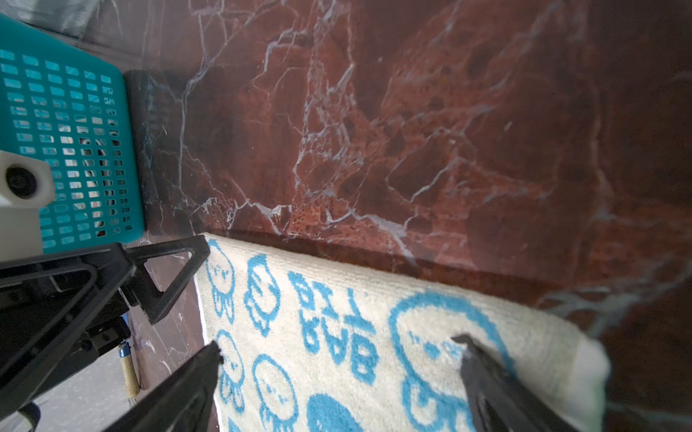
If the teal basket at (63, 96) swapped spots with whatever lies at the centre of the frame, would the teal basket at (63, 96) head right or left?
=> right
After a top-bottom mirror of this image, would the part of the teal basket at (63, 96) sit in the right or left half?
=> left
